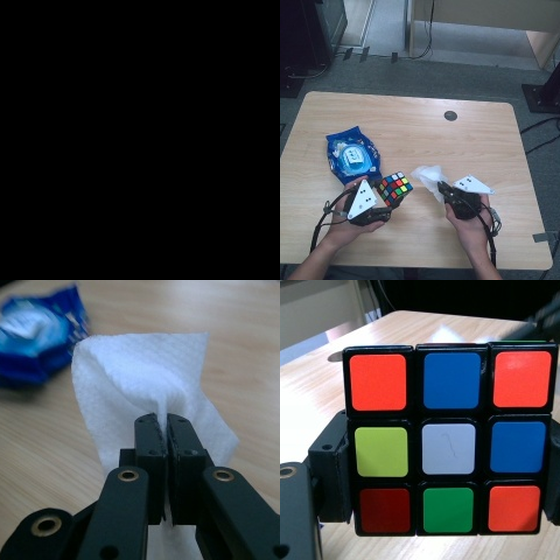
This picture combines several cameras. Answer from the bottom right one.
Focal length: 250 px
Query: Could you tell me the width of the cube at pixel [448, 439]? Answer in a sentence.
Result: The cube at pixel [448, 439] has a width of 0.06m.
